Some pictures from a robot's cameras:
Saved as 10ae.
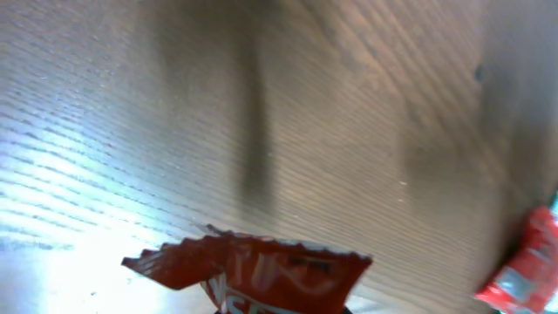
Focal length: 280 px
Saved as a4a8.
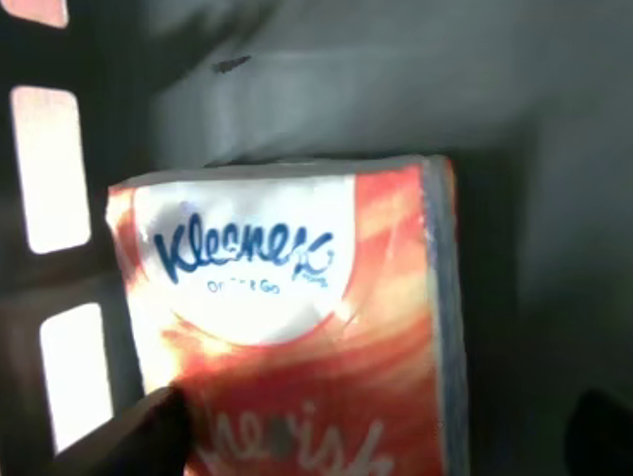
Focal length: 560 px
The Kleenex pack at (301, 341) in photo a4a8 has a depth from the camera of 7.8 cm.
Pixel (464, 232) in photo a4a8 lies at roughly 10.2 cm from the camera.
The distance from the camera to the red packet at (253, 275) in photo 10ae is 7.0 cm.
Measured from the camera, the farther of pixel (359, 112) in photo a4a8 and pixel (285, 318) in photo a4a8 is pixel (359, 112) in photo a4a8.
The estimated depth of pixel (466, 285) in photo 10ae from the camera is 38.4 cm.
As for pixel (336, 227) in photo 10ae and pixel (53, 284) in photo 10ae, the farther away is pixel (336, 227) in photo 10ae.
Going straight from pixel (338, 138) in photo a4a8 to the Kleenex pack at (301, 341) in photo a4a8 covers 4.3 cm.
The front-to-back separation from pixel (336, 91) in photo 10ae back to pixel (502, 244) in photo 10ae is 18.2 cm.
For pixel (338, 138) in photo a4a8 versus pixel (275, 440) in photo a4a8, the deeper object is pixel (338, 138) in photo a4a8.
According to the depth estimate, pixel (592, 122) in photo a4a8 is 9.4 cm from the camera.
